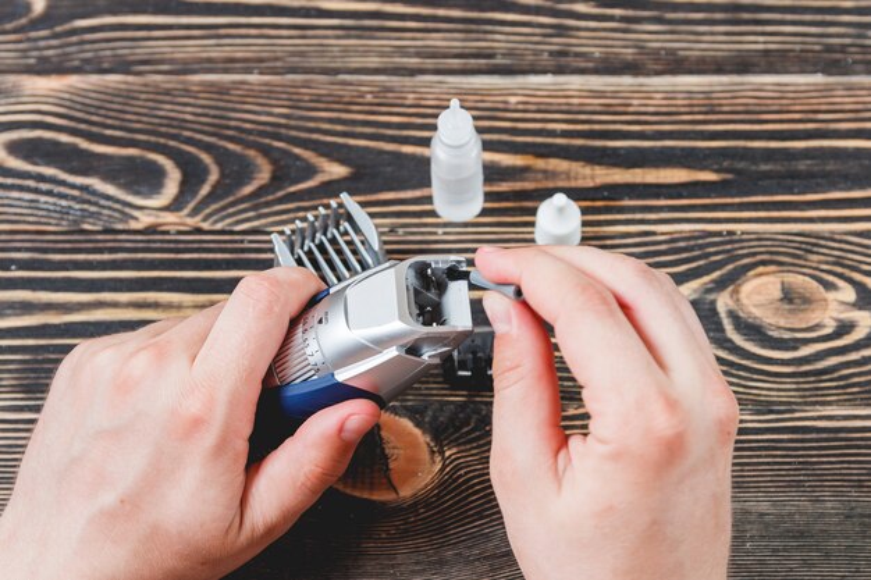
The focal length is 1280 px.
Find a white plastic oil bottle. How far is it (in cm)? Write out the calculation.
Pixel: (457, 166)
Opposite edges: (454, 99), (459, 220)
Size in pixels = √((459 − 454)² + (220 − 99)²) = 121 px
Actual size ≈ 5.9 cm
Depth = focal length × actual size / size in pixels = 1280 × 5.9 / 121 = 62.4 cm
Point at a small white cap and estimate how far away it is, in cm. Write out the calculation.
Pixel: (558, 221)
Opposite edges: (557, 245), (560, 192)
Size in pixels = √((560 − 557)² + (245 − 192)²) = 53 px
Actual size ≈ 2.6 cm
Depth = focal length × actual size / size in pixels = 1280 × 2.6 / 53 = 62.8 cm
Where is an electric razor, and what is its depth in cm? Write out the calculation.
Pixel: (366, 340)
Opposite edges: (258, 412), (475, 273)
Size in pixels = √((475 − 258)² + (412 − 273)²) = 258 px
Actual size ≈ 10.7 cm
Depth = focal length × actual size / size in pixels = 1280 × 10.7 / 258 = 53.1 cm
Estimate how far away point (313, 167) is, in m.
0.659
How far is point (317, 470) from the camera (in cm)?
54.3
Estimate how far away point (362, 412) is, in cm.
54.0
